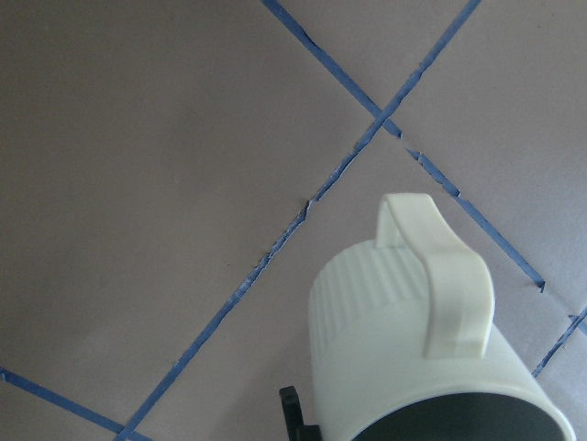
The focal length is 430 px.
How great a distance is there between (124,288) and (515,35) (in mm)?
458

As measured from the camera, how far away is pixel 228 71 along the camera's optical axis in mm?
369

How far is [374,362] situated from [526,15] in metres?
0.419

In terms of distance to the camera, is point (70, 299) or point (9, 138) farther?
point (70, 299)

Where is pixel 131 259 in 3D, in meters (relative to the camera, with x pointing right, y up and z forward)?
(-0.145, -0.033, 0.382)

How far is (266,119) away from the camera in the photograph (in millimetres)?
387

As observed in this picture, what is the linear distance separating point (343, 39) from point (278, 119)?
0.094 meters

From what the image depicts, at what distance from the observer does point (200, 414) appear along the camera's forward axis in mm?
436

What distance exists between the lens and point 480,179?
1.520 feet

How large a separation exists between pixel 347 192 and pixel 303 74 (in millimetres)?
119

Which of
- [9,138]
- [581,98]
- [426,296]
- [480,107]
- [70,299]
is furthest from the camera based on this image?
[581,98]

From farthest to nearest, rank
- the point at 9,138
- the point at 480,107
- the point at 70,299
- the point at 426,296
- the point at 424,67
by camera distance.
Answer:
the point at 480,107 → the point at 424,67 → the point at 70,299 → the point at 9,138 → the point at 426,296

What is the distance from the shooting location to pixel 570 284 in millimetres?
535

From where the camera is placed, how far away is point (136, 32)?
343 millimetres

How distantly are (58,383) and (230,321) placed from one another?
0.539 feet

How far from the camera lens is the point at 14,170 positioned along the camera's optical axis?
1.119 ft

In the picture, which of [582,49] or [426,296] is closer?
[426,296]

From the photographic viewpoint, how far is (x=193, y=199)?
38.6 centimetres

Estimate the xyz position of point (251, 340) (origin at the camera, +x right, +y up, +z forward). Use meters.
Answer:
(-0.043, -0.119, 0.433)

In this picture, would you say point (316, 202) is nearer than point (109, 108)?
No

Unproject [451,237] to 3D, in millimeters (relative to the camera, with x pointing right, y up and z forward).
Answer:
(75, -7, 204)

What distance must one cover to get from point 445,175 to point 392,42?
146mm

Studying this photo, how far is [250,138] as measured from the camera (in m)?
0.387
